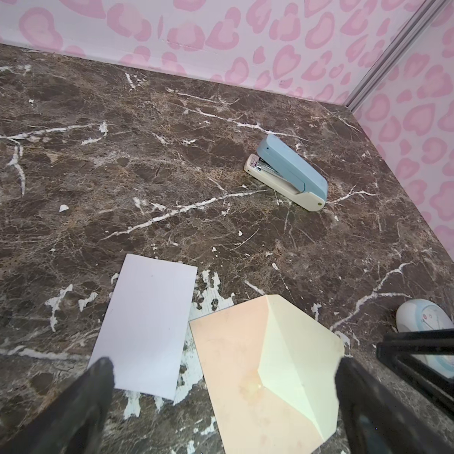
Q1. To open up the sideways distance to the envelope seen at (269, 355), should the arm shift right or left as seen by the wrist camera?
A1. Left

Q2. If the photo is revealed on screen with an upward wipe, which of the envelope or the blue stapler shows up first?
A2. The envelope

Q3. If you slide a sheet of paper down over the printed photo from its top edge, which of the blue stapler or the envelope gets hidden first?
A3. The blue stapler

